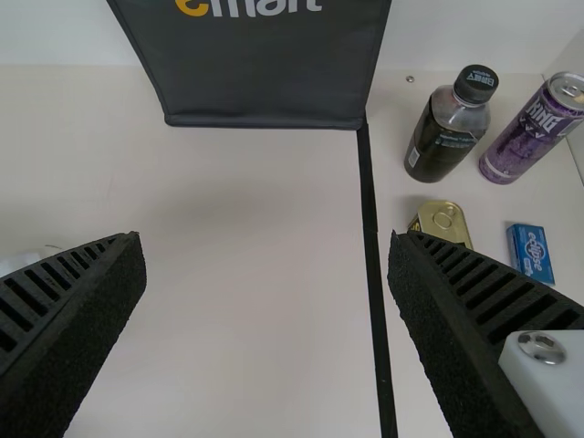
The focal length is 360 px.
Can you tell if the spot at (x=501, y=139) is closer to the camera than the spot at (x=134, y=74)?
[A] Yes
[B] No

A

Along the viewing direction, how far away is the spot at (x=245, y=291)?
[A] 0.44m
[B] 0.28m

A

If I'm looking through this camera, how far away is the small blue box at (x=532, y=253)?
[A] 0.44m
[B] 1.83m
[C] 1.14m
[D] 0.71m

A

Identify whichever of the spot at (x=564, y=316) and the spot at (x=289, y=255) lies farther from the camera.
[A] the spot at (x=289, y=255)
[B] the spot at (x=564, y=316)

A

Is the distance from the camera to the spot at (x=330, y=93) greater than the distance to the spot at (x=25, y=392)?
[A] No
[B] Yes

B

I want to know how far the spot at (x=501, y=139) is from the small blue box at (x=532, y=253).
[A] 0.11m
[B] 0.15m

B

